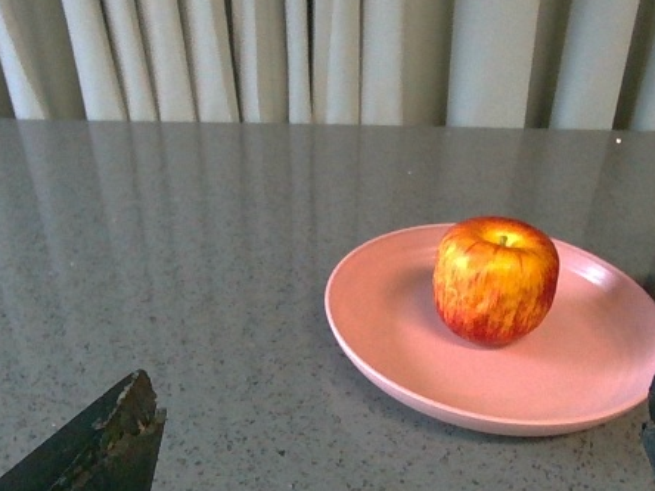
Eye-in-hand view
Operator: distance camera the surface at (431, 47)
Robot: It's roughly 27.5 inches from the lens.
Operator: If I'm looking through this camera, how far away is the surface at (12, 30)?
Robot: Around 26.7 inches.
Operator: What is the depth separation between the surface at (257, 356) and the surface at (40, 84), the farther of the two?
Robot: Roughly 15.1 inches.
